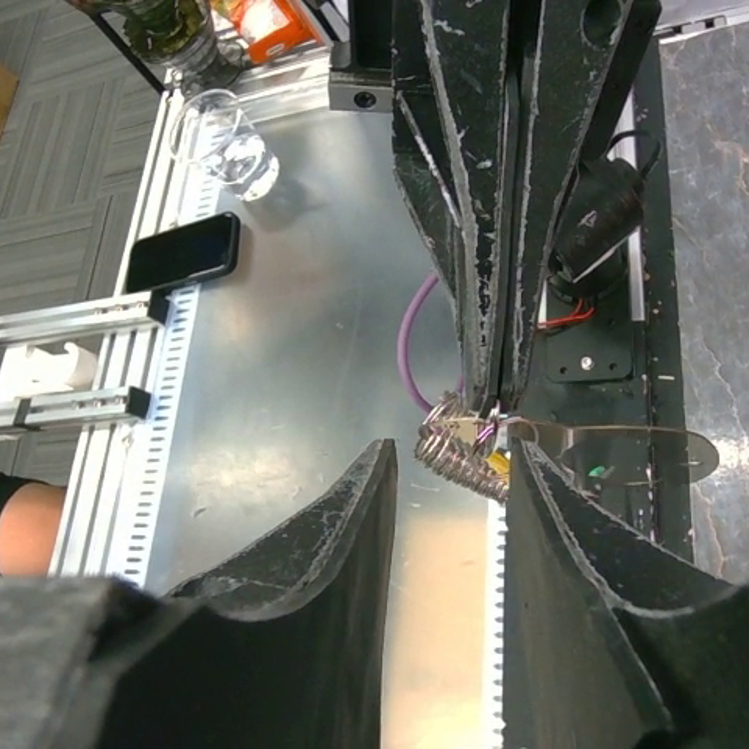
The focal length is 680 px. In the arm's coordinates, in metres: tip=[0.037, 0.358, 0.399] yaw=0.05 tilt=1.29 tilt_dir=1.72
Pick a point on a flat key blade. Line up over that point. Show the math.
Flat key blade: at (632, 443)
Where the gripper would land: (474, 473)
Gap right in the image ≈ 0.014 m
Gap up in the image ≈ 0.109 m
Image right, in the arm's axes = (cos(yaw), sin(yaw)) = (cos(0.05), sin(0.05)) = (0.999, 0.050)
Image up, in the arm's axes = (-sin(yaw), cos(yaw)) = (-0.050, 0.999)
Move = gap right × image right + gap up × image up = 0.014 × (0.999, 0.050) + 0.109 × (-0.050, 0.999) = (0.009, 0.110) m
New position = tip + move = (0.037, 0.358) + (0.009, 0.110) = (0.046, 0.468) m
Length of the move = √(0.009² + 0.110²) = 0.110 m
Lined up already (within 0.02 m)? 0.110 ≥ 0.02, so no
